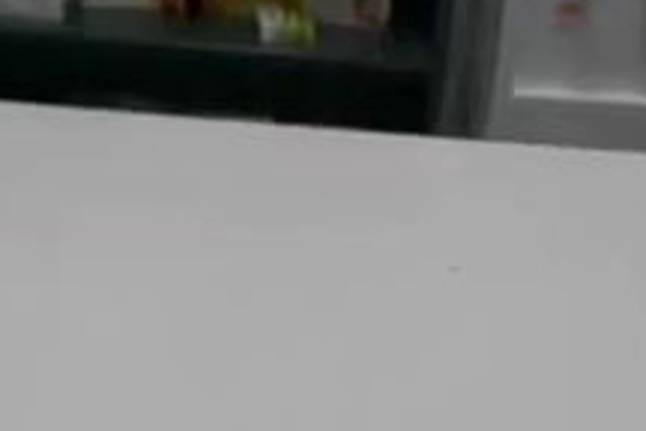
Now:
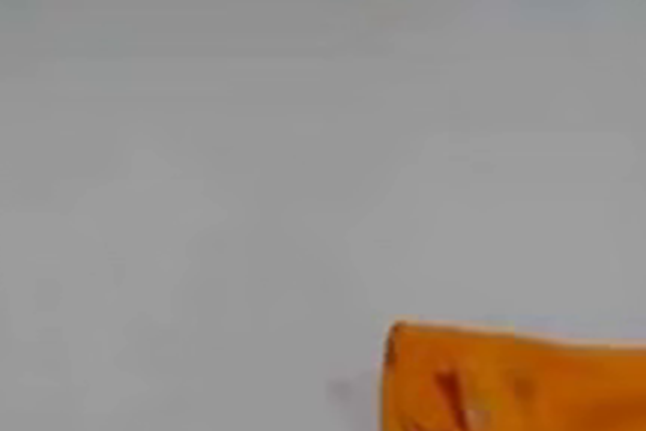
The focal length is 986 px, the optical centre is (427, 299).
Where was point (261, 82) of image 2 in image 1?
[319, 427]
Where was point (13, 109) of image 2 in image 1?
out of view
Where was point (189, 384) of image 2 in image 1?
out of view
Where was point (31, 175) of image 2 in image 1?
out of view
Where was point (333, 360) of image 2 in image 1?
out of view
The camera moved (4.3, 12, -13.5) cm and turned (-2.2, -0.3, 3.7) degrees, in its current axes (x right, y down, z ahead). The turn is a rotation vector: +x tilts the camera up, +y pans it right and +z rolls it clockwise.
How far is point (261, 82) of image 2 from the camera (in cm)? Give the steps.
Same point in image 1: (319, 427)
Lens distortion: small
With the camera's turn undone = (319, 427) rotated by (2.2, 0.3, -3.7) degrees = (332, 395)
Parallax in y = 395 − 82 = 313 px
Pixels from centre = 395 − 299 = 96 px
Depth = (focal length × move down − pixels from centre × move ahead) / parallax = (986 × 12 − 96 × (-13.5)) / 313 = (11832 − (-1296)) / 313 = 13128 / 313 = 41.9 cm
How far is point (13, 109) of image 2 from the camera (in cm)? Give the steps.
Same point in image 1: out of view, so can't triangulate
Estimated depth ≈ 38.8 cm
